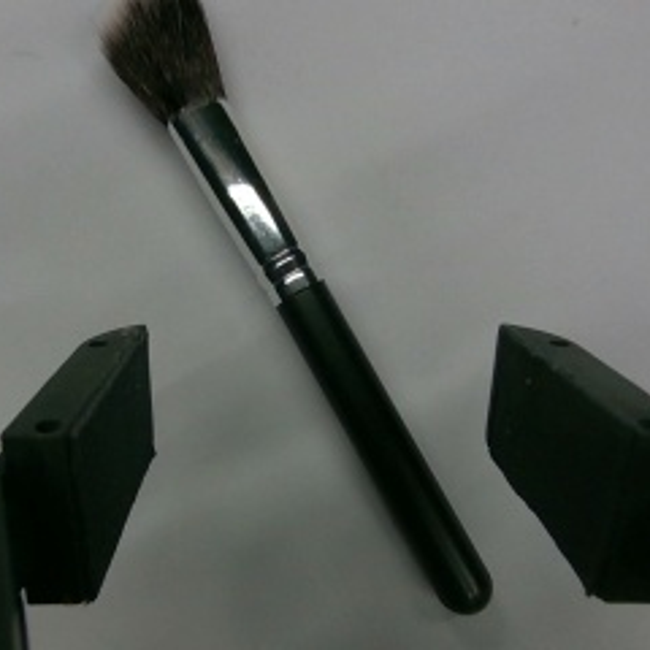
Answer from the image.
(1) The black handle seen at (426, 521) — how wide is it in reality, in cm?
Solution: 1.0
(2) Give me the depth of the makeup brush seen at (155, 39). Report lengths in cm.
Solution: 13.0
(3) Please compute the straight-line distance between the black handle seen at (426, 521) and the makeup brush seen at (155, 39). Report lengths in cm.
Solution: 12.0
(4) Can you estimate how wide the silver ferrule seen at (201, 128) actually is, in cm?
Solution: 1.1
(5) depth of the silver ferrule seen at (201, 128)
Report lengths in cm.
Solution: 12.8
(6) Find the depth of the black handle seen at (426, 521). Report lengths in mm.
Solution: 122
